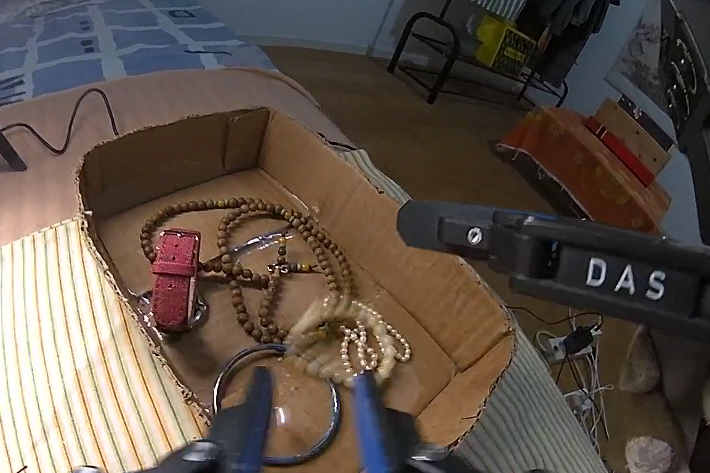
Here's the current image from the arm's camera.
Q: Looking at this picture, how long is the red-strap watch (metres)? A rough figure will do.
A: 0.05 meters
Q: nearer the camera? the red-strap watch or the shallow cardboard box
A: The red-strap watch
